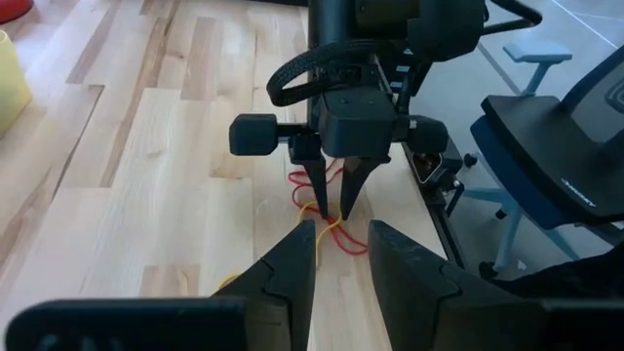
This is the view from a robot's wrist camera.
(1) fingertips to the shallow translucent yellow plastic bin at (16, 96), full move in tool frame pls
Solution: left by 0.318 metres / up by 0.026 metres / forward by 0.233 metres
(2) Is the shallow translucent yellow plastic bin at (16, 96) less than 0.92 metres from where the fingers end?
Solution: yep
